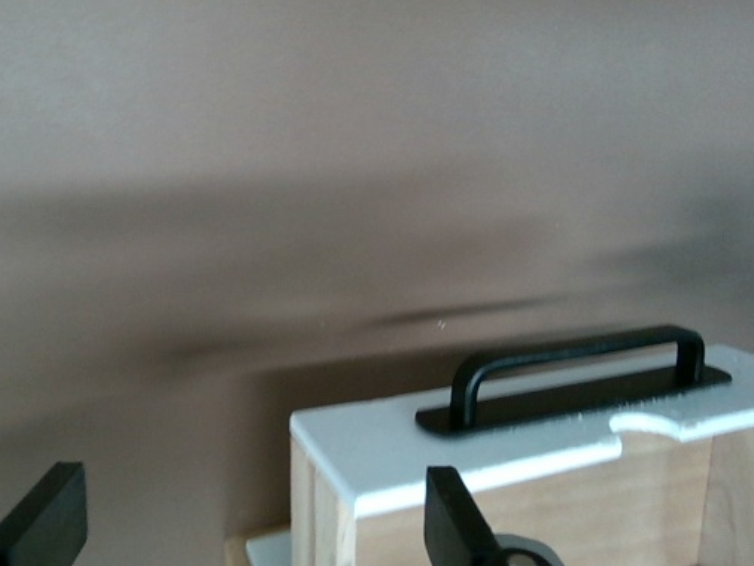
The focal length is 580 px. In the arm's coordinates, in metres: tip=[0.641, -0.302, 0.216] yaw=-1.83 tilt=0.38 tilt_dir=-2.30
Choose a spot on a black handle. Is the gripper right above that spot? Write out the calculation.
Black handle: at (456, 417)
Going straight down, the gripper lands at: (161, 275)
Offset right in the image: about 0.123 m
Offset up in the image: about -0.047 m
Image right, in the arm's axes = (cos(yaw), sin(yaw)) = (cos(-1.83), sin(-1.83)) = (-0.256, -0.967)
Image up, in the arm's axes = (-sin(yaw), cos(yaw)) = (0.967, -0.256)
Move = offset right * image right + offset up * image up = 0.123 * (-0.256, -0.967) + (-0.047) * (0.967, -0.256) = (-0.077, -0.107) m
New position = tip + move = (0.641, -0.302) + (-0.077, -0.107) = (0.564, -0.409) m
Length of the move = sqrt((-0.077)^2 + (-0.107)^2) = 0.132 m
Lined up (within 0.02 m)? 0.132 >= 0.02, so no
